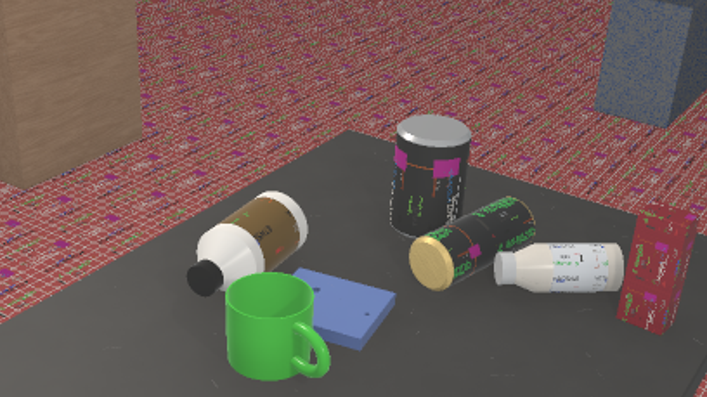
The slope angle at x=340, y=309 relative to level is 0°.
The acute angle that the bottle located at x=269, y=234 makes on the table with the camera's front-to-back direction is 26°.
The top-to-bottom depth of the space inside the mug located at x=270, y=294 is 57 mm.
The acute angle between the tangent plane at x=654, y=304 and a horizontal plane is 90°.
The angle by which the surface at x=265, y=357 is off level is 88°.
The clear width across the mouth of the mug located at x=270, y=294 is 68 mm.
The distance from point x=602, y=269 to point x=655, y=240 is 75 mm.
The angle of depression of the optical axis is 27°.
